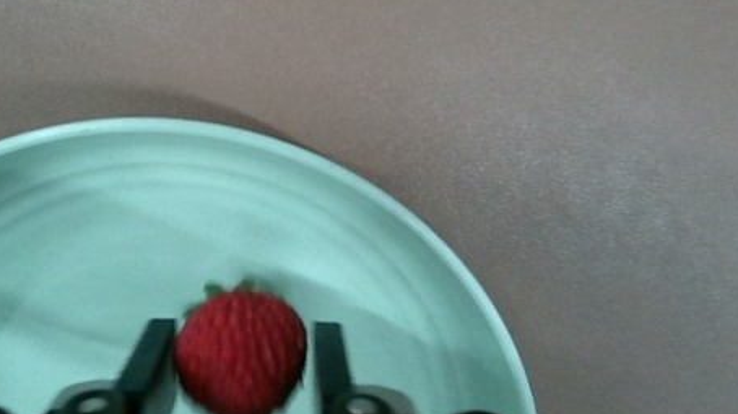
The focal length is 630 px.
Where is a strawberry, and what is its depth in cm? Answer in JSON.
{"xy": [239, 348], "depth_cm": 13.2}
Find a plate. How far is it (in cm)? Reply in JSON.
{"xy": [2, 283], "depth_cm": 17.0}
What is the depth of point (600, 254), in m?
0.179
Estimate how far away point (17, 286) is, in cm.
17.1
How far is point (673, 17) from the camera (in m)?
0.170
